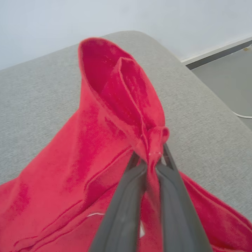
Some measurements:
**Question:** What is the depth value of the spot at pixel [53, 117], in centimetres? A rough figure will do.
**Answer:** The spot at pixel [53, 117] sits about 27 centimetres away.

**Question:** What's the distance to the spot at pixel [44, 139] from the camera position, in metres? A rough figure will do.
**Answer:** About 0.25 metres from the camera.

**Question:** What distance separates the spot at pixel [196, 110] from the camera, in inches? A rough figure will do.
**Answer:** Its depth is about 10 inches.

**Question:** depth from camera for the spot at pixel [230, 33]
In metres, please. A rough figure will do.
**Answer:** It's 0.74 metres away.

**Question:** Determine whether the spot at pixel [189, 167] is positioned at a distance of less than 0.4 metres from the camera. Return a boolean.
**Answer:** True

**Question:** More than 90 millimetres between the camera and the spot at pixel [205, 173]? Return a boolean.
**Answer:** True

